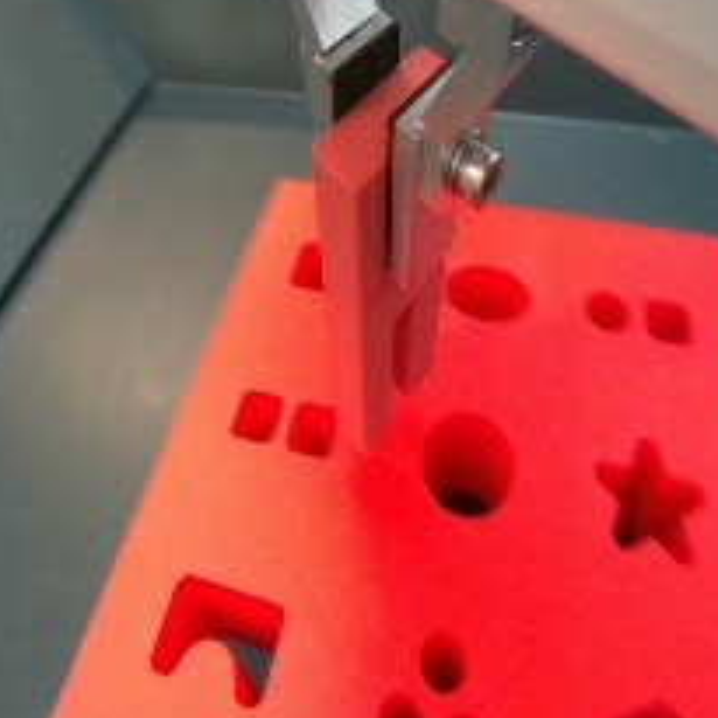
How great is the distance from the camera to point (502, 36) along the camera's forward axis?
9.5cm

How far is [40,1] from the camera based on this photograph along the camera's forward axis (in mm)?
415

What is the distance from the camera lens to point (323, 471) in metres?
0.215

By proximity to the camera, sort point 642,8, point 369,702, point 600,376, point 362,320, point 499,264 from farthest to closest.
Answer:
point 499,264, point 600,376, point 369,702, point 362,320, point 642,8

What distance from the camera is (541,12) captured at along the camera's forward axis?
2.82 inches

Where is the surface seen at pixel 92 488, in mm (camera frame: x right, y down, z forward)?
(-136, 50, 278)

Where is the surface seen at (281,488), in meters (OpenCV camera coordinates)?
(-0.030, 0.038, 0.213)

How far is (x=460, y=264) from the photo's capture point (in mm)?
263

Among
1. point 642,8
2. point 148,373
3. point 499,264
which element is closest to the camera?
point 642,8

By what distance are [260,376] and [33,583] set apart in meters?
0.133

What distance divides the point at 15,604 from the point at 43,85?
29.0 cm

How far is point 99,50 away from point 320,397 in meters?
0.347

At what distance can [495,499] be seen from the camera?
0.766 feet

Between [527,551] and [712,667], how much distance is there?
6.0 centimetres

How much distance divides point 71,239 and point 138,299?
0.075 metres

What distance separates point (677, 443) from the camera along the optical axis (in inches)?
8.20

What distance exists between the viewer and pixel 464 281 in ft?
0.869

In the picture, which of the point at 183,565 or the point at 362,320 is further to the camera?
the point at 183,565

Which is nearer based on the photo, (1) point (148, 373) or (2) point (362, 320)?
(2) point (362, 320)

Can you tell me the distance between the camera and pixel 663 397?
21.8cm

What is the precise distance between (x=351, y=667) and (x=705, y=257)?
8.31 inches

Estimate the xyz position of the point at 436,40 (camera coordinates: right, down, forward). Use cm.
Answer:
(5.5, -17.2, 38.7)

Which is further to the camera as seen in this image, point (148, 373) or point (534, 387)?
point (148, 373)
